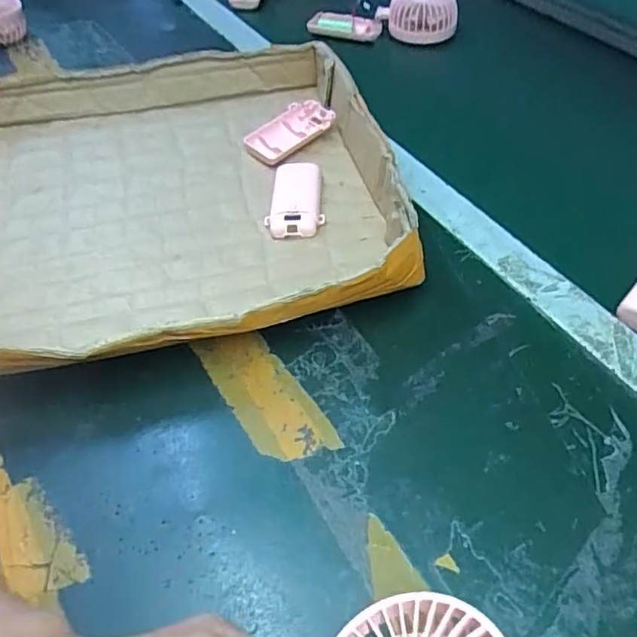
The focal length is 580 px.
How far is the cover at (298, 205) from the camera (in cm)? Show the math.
Edge pixels: (294, 162), (294, 238)
Actual size ≈ 6.9 cm
Size in pixels = 238 - 162 = 76 px
Distance from the camera = focal length · actual size / size in pixels = 580 · 6.9 / 76 = 52.7 cm
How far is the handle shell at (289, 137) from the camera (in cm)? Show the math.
Edge pixels: (252, 156), (324, 107)
Actual size ≈ 8.7 cm
Size in pixels = √((324 - 252)² + (156 - 107)²) = 87 px
Distance from the camera = focal length · actual size / size in pixels = 580 · 8.7 / 87 = 58.0 cm
